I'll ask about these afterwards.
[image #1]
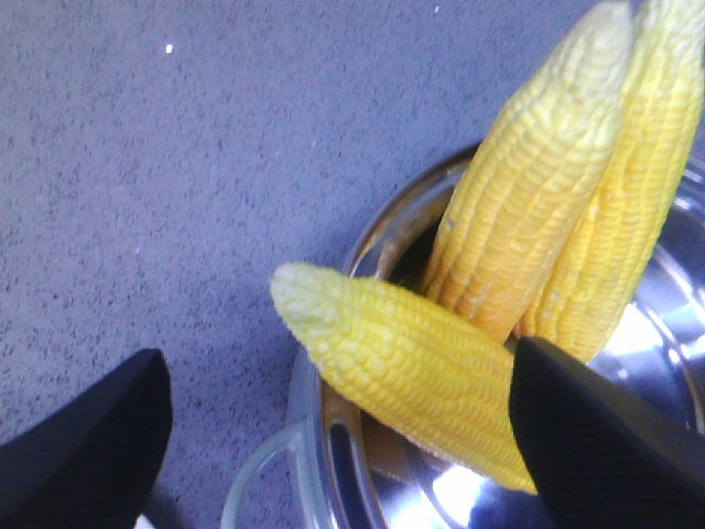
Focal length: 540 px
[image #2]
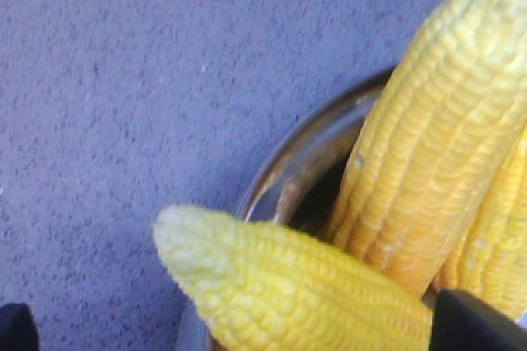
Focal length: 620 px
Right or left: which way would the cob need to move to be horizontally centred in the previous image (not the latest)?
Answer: left
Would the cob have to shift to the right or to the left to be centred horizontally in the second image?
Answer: left
